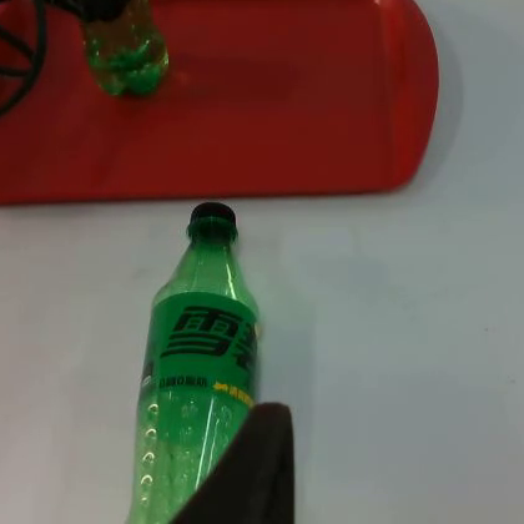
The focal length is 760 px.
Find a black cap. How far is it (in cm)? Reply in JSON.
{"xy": [212, 208], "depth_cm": 48.0}
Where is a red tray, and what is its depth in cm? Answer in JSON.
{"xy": [298, 87], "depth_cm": 61.1}
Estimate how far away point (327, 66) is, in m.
0.628
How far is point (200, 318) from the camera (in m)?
0.399
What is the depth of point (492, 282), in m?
0.478
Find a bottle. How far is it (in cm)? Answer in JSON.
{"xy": [198, 373], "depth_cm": 37.8}
